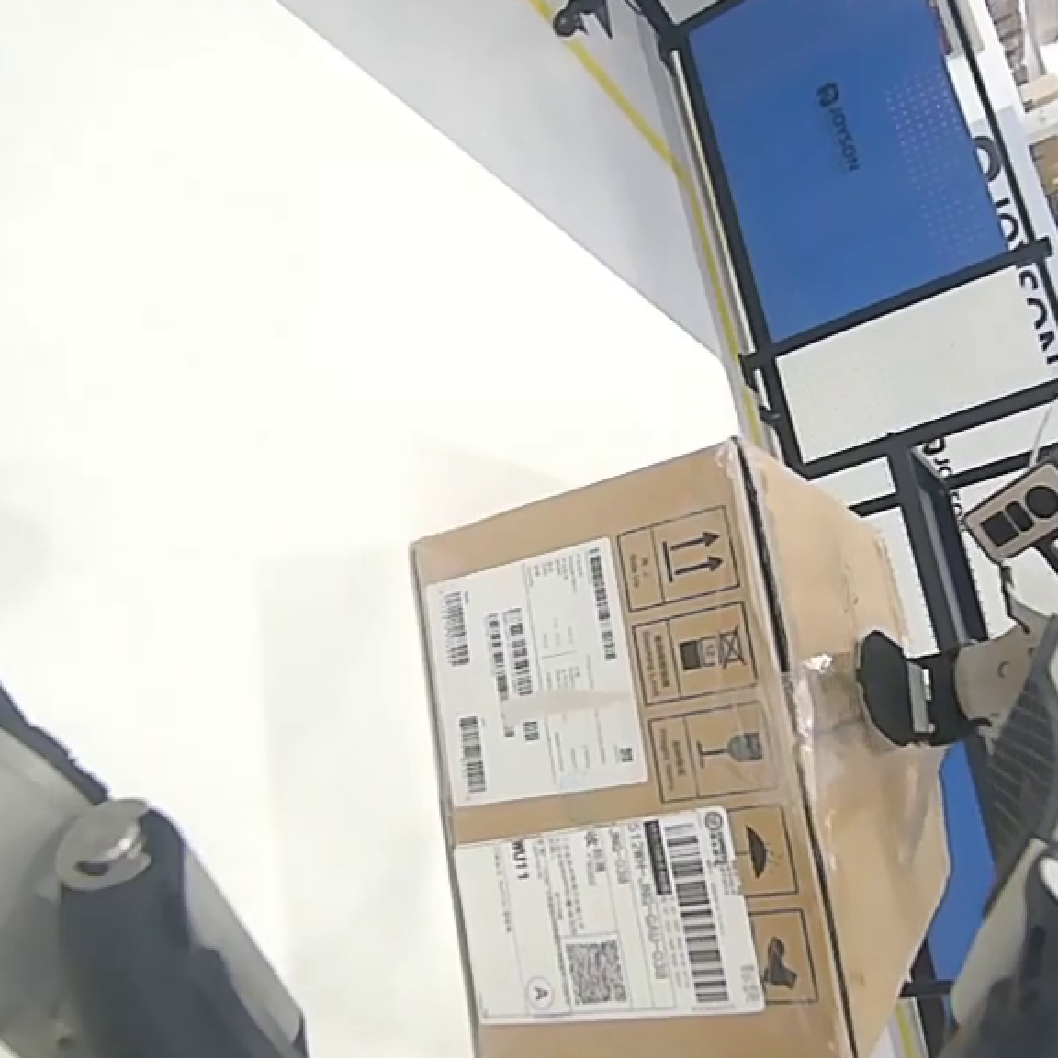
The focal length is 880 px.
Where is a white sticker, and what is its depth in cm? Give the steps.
Location: (608, 921)
Edge pixels: (591, 827), (622, 1018)
Size in pixels = sqrt((622 - 591)^2 + (1018 - 827)^2) = 193 px
True size: about 7.5 cm
Distance from the camera = focal length * true size / size in pixels = 880 * 7.5 / 193 = 34.2 cm
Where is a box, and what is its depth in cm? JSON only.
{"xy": [698, 867], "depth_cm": 33.5}
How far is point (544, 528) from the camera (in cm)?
37.8
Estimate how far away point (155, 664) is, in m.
0.280
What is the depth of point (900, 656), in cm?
46.8
